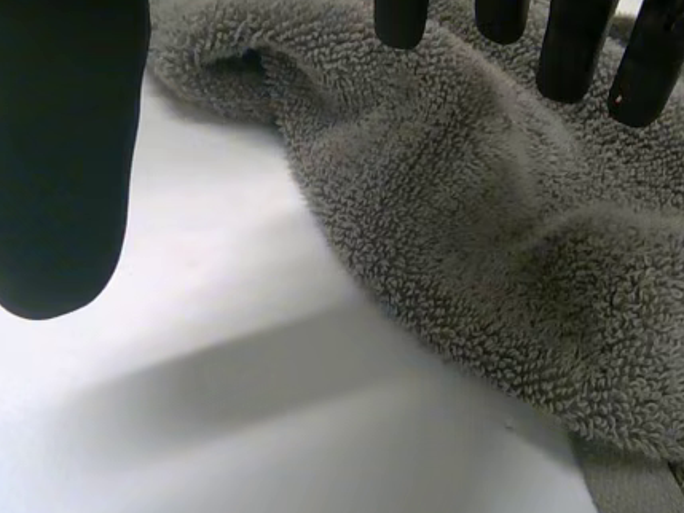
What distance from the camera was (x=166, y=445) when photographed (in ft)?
0.472

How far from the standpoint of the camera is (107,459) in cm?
14.0

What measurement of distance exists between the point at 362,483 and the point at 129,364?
0.062m

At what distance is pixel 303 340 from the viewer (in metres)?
0.166

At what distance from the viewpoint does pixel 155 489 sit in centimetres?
13.8

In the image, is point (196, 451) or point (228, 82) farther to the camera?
point (228, 82)

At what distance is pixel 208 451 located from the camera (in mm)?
144

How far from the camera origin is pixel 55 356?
6.04 inches

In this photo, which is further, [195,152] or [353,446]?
[195,152]

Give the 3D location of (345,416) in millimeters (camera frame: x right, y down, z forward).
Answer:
(1, 39, 154)

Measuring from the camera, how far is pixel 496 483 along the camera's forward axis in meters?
0.149

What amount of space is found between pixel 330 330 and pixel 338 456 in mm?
34

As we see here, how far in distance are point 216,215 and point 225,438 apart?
68mm

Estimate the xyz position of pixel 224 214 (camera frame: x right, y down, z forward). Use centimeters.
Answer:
(-3.5, -1.3, 18.8)

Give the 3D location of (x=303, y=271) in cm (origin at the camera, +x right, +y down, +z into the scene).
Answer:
(-1.1, 0.4, 17.9)

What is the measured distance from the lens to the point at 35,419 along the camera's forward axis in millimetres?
144

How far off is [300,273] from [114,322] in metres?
0.050

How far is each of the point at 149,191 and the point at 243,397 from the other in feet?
0.236

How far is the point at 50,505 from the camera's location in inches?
5.26
